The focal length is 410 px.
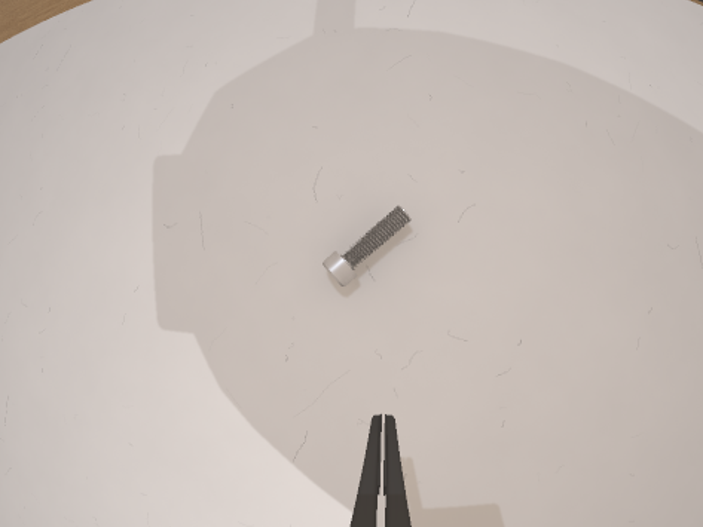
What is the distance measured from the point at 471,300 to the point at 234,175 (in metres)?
0.167

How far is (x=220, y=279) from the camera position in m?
0.244

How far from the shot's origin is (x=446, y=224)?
23.2cm

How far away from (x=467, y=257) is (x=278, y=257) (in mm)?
111

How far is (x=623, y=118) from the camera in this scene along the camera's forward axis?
22.9 cm

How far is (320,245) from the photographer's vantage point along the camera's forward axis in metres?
0.239

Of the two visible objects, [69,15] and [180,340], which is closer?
[180,340]

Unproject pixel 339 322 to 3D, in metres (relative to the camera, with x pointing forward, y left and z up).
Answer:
(0.231, 0.007, -0.034)

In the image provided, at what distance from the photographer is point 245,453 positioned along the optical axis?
225 millimetres

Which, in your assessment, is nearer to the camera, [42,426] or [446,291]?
[446,291]

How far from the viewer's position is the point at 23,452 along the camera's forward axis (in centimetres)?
24.6

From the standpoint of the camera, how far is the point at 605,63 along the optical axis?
237 millimetres

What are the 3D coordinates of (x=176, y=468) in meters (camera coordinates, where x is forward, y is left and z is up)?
(0.229, 0.118, -0.134)

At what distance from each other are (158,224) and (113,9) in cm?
25.7

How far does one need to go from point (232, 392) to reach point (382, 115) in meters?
0.197

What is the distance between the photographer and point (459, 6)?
256 millimetres

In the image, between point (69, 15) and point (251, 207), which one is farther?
point (69, 15)
